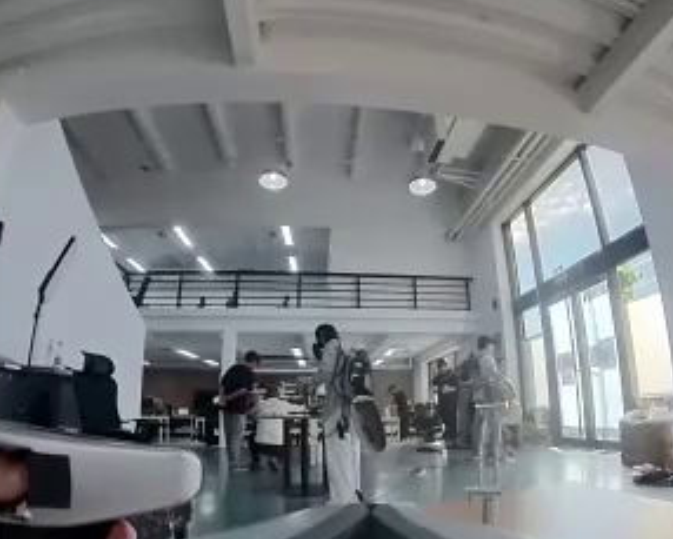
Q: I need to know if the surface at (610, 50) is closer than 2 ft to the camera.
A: No
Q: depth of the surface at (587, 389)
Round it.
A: Around 14 ft
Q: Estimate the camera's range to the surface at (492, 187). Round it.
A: Around 22 ft
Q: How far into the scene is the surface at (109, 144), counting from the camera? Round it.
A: Around 24 ft
